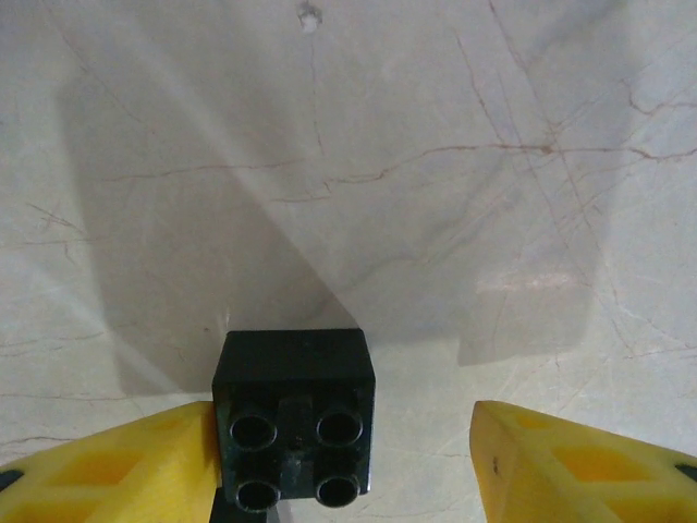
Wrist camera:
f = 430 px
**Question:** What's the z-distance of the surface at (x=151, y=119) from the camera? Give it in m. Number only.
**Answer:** 0.080

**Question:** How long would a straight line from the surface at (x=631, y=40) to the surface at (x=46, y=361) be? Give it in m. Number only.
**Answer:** 0.141

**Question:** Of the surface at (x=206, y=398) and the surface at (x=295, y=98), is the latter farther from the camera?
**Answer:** No.

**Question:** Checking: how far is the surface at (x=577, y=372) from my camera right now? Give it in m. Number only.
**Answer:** 0.110

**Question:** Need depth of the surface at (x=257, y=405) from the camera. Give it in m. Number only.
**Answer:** 0.079

